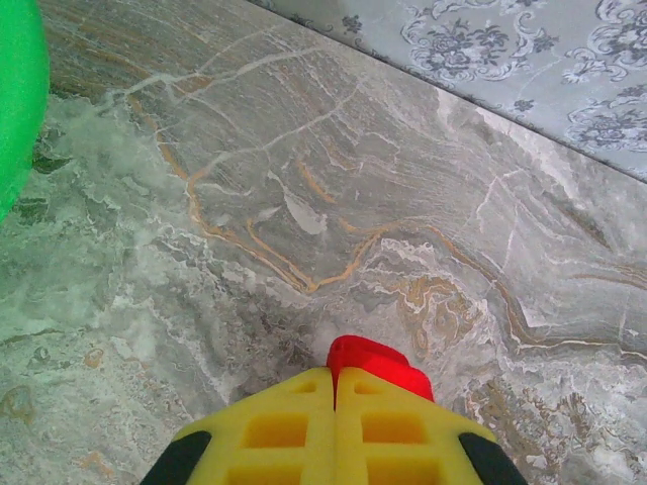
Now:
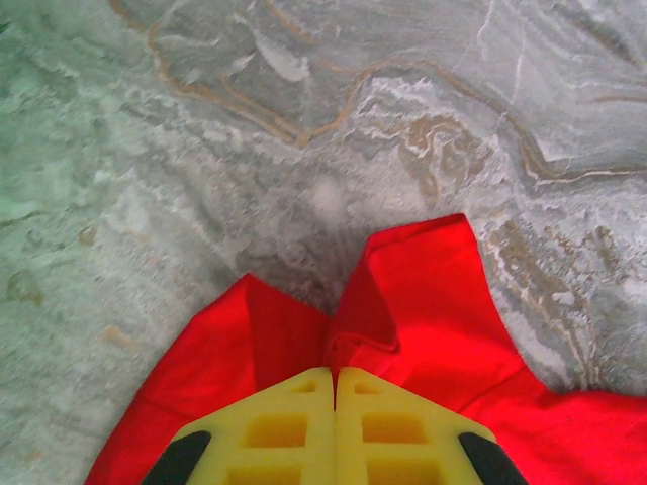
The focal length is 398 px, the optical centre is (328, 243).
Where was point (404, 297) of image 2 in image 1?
hidden
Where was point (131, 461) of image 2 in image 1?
out of view
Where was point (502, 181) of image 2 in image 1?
[488, 342]
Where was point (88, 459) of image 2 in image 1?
out of view
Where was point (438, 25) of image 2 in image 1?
[444, 199]
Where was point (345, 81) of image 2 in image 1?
[357, 238]
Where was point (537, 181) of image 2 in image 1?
[519, 344]
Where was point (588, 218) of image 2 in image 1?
[564, 384]
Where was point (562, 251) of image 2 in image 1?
[538, 413]
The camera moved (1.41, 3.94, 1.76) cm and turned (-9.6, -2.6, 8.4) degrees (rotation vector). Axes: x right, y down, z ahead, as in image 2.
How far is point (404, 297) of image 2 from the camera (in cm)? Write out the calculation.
Same point in image 1: hidden, so can't triangulate
Depth by eye ≈ 20.8 cm
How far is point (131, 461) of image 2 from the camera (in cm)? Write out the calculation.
Same point in image 1: out of view, so can't triangulate
Depth by eye ≈ 18.2 cm
